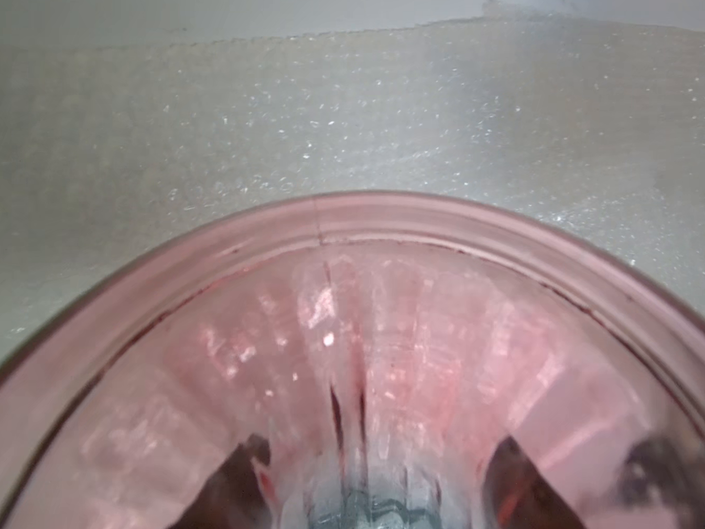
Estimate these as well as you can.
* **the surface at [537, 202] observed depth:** 11.0 inches
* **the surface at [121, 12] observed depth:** 7.0 inches
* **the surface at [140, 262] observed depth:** 3.4 inches
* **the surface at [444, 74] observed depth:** 9.6 inches
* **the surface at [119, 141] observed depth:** 7.0 inches
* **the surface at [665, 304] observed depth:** 3.0 inches
